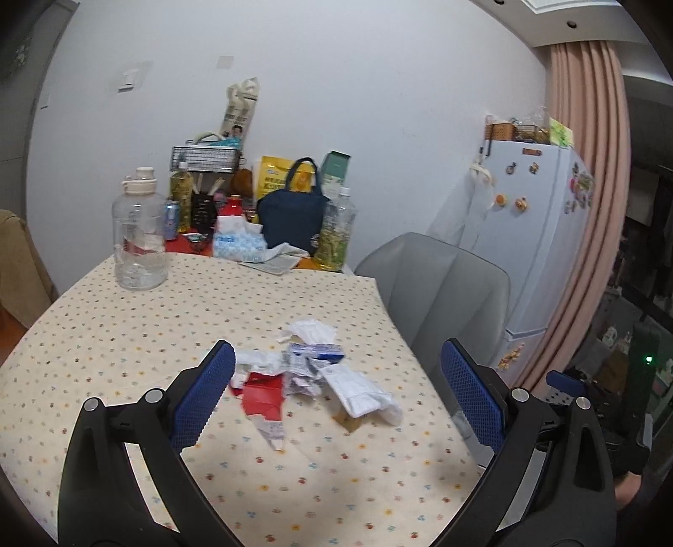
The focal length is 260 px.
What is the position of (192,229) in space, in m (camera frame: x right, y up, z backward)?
(-0.503, 0.140, -0.802)

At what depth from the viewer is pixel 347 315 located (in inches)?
20.06

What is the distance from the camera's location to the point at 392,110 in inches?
38.61

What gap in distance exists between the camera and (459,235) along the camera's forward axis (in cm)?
126.1

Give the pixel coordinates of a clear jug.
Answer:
(139, 244)

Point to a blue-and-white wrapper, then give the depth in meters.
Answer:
[316,349], 0.319 meters

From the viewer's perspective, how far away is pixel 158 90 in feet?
2.311

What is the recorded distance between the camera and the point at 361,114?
96.4 centimetres

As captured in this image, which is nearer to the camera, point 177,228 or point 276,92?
point 177,228

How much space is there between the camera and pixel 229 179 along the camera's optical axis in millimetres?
866

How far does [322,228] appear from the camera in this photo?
708mm

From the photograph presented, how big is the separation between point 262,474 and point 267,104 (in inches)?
43.99

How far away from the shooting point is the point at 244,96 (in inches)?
30.63

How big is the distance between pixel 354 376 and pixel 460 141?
128.2 centimetres

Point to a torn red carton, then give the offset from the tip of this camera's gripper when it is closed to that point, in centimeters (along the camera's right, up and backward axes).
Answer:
(263, 396), offset (-8.3, -11.0, -13.1)

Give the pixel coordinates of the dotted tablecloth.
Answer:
[105, 336]

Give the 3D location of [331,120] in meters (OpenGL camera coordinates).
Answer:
(-0.020, 0.620, -0.949)

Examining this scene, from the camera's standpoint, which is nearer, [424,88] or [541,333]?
[424,88]

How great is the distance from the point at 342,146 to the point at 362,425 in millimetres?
1019

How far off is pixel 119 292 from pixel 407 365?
1.781ft

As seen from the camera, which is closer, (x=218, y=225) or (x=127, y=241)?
(x=127, y=241)
